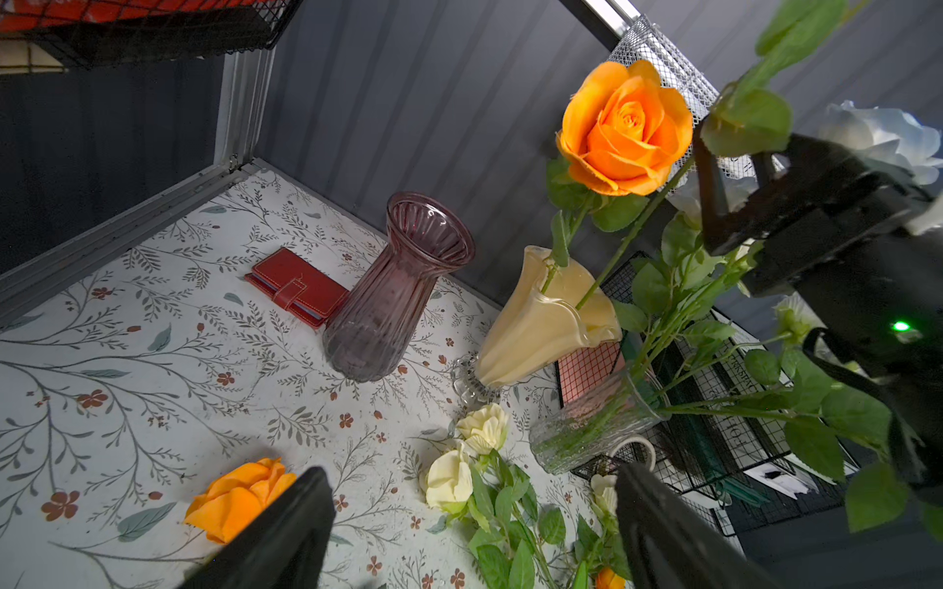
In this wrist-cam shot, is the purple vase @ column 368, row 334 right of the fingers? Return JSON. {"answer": false}
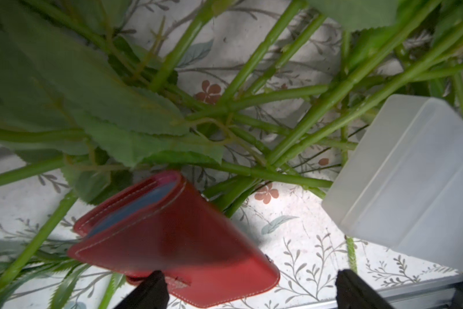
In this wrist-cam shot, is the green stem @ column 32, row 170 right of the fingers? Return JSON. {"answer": false}
